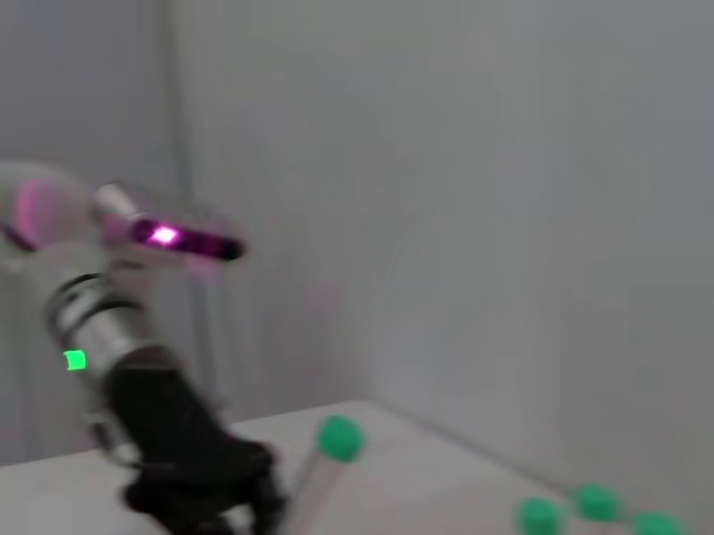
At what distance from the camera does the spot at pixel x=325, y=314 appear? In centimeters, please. I'd estimate 92.9 cm.
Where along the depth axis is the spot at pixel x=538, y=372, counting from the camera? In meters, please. Roughly 0.626 m.
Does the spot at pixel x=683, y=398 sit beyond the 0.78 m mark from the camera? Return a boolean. false
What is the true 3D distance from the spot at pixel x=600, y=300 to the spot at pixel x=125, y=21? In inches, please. Approximately 35.4 in.
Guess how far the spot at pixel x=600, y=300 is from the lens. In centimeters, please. Close to 55.9 cm.
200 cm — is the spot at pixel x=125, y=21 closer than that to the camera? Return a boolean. true
